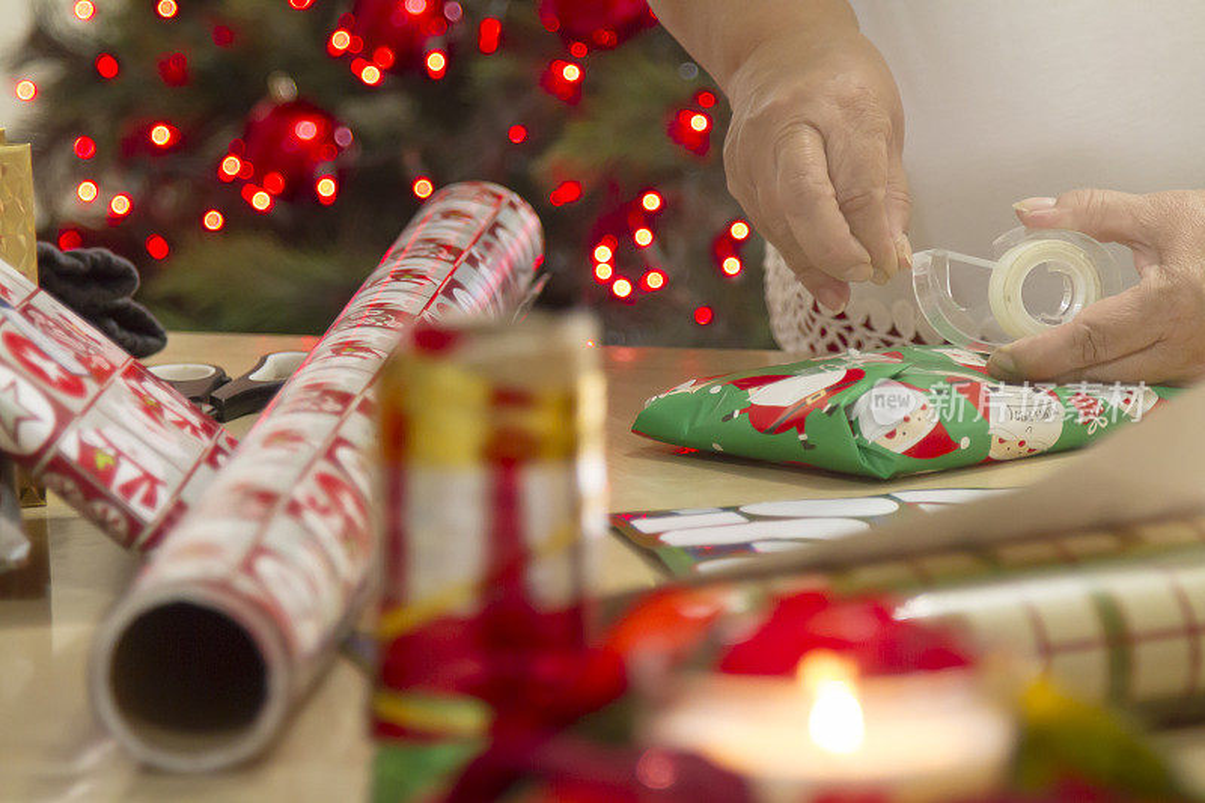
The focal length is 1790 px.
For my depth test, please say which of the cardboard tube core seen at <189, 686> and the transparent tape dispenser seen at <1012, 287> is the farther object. the transparent tape dispenser
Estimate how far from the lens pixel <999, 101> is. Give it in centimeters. 104.4 cm
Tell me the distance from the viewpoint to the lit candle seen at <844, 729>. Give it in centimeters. 38.5 cm
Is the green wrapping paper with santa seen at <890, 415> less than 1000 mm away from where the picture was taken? yes
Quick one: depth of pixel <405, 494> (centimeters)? 40.6 cm
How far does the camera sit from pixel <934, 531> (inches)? 18.8 in
